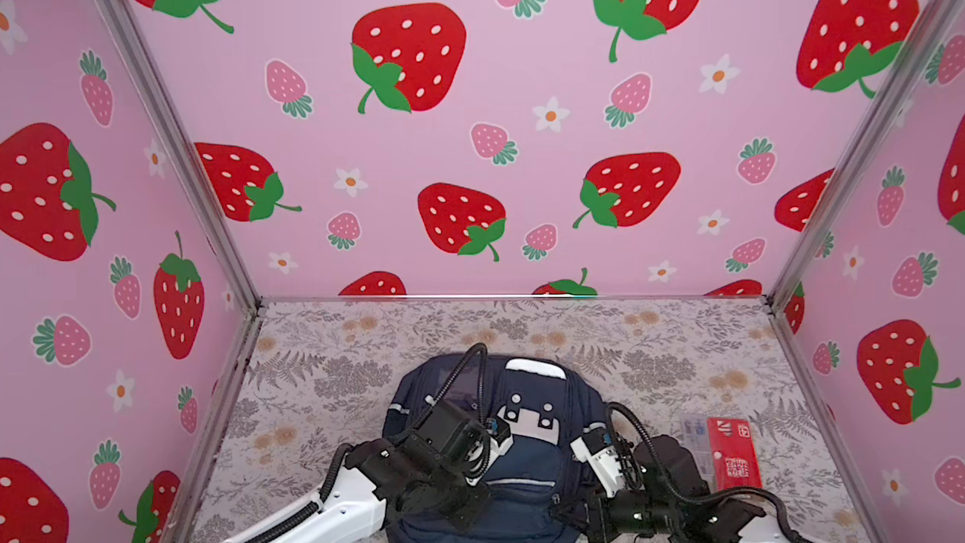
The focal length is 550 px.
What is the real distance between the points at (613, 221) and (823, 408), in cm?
57.0
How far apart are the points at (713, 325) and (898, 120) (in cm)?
47.3
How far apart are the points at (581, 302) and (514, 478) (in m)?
0.536
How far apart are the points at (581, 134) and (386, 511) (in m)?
0.758
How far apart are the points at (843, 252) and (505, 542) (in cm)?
85.2
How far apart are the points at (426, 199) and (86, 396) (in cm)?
65.0
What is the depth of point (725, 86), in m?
0.926
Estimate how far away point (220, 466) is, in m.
0.992
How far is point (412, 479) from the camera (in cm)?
57.3
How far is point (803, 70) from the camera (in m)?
0.903
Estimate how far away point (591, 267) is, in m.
1.227
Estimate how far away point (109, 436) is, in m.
0.810
